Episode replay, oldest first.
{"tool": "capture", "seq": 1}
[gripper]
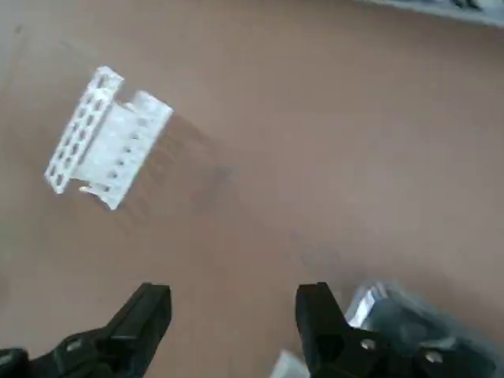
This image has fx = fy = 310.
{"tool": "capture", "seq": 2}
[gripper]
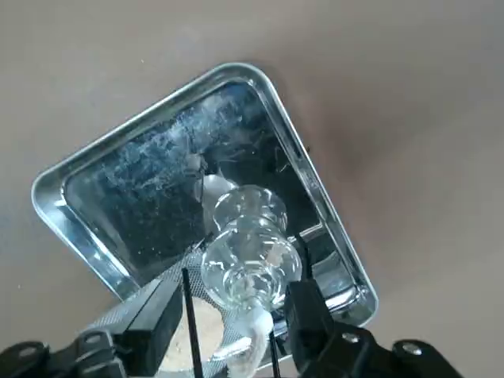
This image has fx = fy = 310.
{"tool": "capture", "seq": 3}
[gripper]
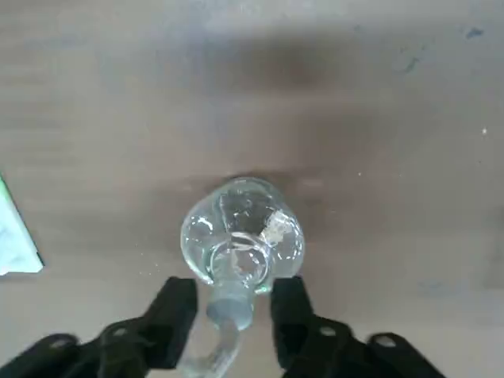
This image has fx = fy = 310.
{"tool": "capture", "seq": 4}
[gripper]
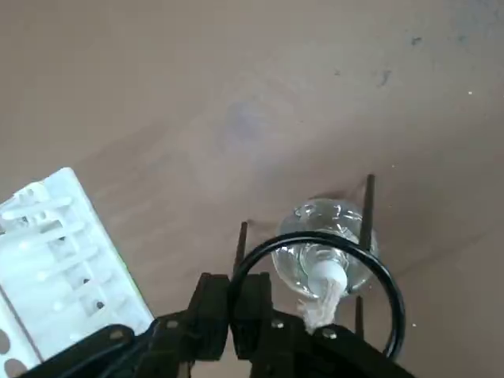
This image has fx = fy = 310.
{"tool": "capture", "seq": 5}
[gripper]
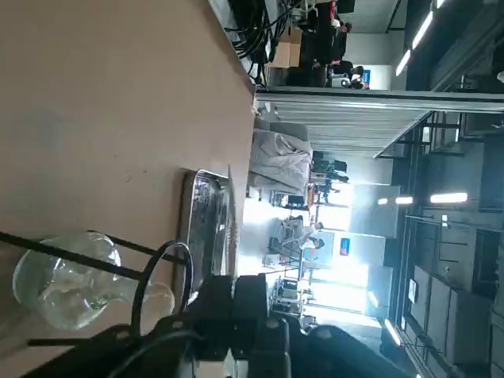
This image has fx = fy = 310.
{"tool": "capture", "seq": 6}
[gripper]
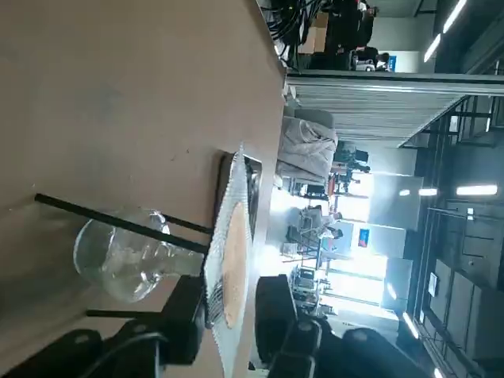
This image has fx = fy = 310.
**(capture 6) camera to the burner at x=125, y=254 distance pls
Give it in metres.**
0.244 meters.

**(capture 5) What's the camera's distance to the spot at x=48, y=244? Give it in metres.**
0.258 meters.

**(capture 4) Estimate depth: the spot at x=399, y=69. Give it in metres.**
0.241 meters.

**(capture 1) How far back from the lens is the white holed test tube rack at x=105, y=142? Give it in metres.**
0.551 meters.

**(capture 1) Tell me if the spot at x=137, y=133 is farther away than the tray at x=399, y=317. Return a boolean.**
True

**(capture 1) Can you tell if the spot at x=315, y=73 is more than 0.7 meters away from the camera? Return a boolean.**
False

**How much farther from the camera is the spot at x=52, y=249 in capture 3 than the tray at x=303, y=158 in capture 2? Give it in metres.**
0.040 meters.

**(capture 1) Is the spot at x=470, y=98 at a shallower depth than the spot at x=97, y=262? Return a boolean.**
True

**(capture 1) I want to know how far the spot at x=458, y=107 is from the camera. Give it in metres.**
0.329 meters.

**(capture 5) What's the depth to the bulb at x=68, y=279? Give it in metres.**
0.242 meters.

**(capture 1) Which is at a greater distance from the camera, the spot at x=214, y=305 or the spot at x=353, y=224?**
The spot at x=214, y=305.

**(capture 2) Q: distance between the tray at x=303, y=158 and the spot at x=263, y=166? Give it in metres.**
0.036 meters.

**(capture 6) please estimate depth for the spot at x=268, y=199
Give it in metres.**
0.901 meters.

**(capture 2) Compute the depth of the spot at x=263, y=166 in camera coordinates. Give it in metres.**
0.249 meters.

